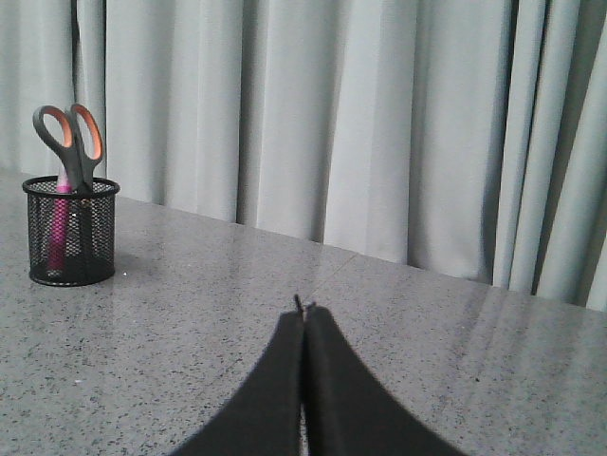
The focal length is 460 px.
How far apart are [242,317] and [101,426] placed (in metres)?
0.173

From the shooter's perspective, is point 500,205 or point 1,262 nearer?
point 1,262

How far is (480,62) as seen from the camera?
24.80 inches

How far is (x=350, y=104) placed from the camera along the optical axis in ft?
2.204

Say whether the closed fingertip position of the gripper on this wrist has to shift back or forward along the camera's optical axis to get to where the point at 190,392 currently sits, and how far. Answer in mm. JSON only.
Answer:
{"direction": "forward", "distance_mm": 212}

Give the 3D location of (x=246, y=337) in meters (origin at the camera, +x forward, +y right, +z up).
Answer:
(0.411, -0.054, -0.105)

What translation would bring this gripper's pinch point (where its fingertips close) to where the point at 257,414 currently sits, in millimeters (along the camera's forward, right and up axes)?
(-47, -8, 2)

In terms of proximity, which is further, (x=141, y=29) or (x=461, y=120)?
(x=141, y=29)

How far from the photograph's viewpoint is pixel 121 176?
0.846 meters

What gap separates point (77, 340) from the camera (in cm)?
37.6

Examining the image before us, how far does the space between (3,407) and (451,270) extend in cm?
57.5

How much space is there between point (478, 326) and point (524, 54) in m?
0.352

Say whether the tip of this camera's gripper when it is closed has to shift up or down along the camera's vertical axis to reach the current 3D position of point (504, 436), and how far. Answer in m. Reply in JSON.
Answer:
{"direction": "down", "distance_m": 0.118}

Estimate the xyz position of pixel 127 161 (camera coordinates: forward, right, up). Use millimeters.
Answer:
(834, -321, 102)

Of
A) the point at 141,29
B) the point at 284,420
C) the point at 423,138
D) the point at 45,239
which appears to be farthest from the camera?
the point at 141,29

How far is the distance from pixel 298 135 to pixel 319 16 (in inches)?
6.79

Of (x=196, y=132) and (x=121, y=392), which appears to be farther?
(x=196, y=132)

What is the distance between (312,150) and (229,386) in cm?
44.9

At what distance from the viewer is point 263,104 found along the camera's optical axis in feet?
2.450

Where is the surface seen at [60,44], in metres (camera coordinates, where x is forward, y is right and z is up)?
(0.838, -0.441, 0.310)

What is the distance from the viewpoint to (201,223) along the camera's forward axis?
735mm

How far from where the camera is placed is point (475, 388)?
14.83 inches

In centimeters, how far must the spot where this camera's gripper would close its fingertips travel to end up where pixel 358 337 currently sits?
33.1

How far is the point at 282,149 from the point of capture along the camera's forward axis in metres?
0.722

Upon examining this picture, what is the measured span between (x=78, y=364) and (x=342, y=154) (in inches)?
18.00

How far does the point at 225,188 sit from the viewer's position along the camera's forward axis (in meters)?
0.770

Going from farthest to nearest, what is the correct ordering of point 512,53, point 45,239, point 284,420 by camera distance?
point 512,53
point 45,239
point 284,420
